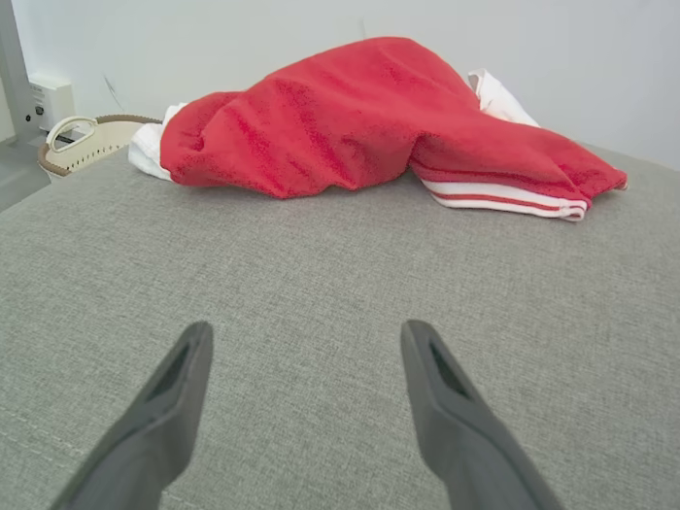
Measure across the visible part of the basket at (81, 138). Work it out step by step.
True size ≈ 17.1 cm
Opposite edges: (38, 160), (132, 114)
Size in the image = √((132 - 38)² + (160 - 114)²) = 105 px
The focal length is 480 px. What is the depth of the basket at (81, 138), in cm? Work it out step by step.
Distance = focal length · true size / size in the image = 480 · 17.1 / 105 = 78.2 cm
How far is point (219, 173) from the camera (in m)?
0.257
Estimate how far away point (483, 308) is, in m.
0.224
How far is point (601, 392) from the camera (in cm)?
19.6
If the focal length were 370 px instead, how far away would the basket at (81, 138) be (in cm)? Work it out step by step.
Distance = focal length · true size / size in the image = 370 · 17.1 / 105 = 60.3 cm
